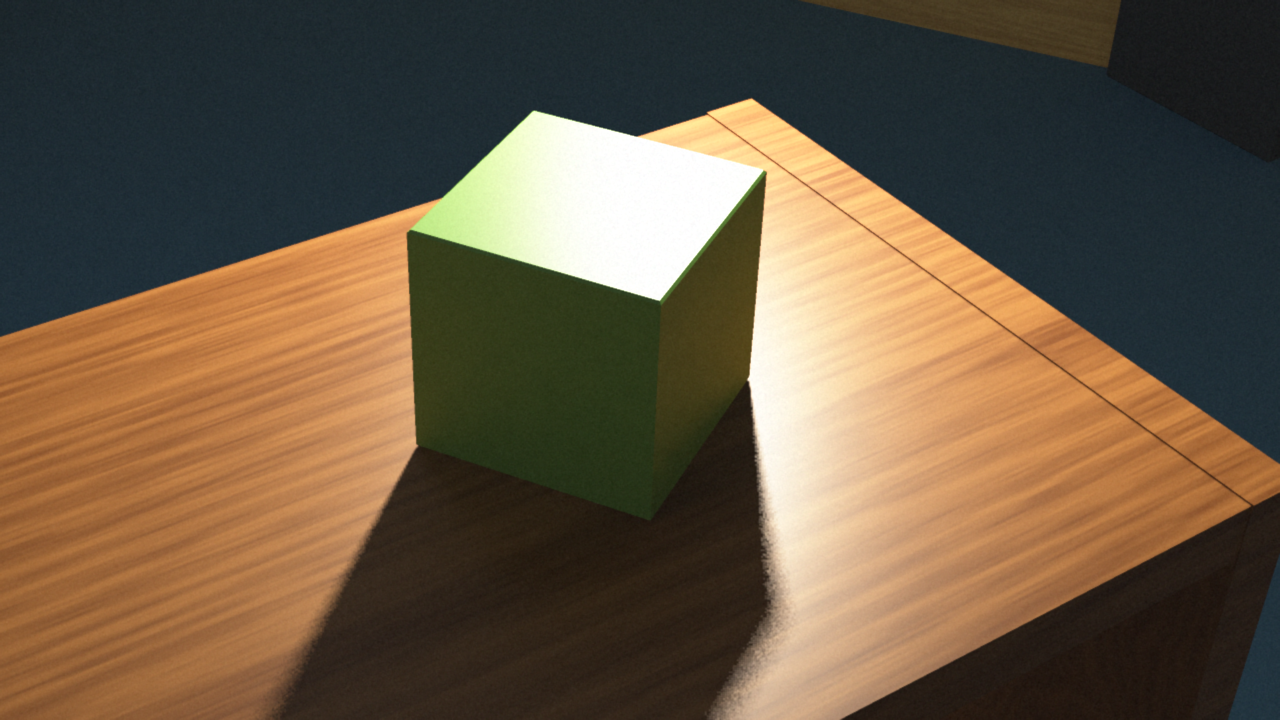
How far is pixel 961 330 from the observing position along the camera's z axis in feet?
1.53

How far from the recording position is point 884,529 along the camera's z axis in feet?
1.34

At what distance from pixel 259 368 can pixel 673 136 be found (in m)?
0.15

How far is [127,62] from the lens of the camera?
2.88 meters

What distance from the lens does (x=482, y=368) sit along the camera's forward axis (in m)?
0.40

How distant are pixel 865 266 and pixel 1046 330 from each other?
0.162 ft

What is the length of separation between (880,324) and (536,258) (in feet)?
0.38

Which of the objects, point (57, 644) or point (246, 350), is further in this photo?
point (246, 350)

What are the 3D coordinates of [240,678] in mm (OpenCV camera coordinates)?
(-76, 61, 367)

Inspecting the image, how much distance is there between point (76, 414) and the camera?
0.43 meters

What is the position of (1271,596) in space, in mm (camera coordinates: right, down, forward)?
(665, 249, 2021)

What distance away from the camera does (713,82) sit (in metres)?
2.89

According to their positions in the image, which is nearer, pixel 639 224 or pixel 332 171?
pixel 639 224

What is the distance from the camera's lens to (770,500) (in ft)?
1.36

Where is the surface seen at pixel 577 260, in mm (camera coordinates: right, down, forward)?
(-13, -20, 384)

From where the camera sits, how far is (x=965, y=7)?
9.886 feet

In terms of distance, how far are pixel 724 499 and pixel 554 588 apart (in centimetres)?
4.6

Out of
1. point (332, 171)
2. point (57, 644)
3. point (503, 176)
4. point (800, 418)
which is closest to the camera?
point (57, 644)

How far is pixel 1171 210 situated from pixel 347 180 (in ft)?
3.71

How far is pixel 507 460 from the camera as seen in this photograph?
1.360 ft

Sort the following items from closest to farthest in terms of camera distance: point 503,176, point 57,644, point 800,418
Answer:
point 57,644 → point 503,176 → point 800,418

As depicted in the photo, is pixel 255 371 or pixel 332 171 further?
pixel 332 171

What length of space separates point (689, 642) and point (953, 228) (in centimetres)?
225.4
